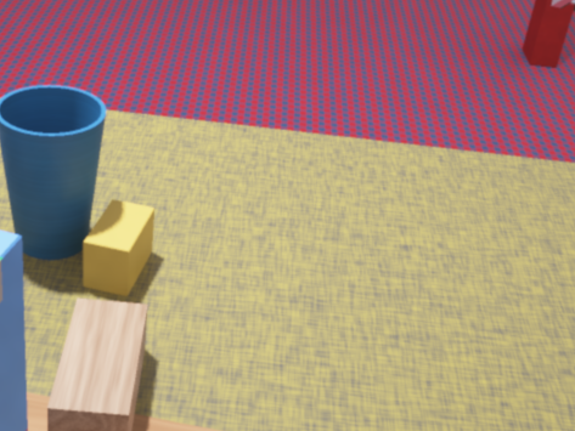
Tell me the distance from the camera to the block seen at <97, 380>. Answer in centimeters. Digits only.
53.6
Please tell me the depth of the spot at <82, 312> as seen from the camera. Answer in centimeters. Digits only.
58.4
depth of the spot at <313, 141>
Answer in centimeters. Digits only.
88.8
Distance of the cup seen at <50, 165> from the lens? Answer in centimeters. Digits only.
63.2
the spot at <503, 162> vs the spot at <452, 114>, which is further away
spot at <452, 114>
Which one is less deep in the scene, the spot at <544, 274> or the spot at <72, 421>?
spot at <72, 421>
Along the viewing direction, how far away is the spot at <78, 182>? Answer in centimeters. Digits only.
65.2
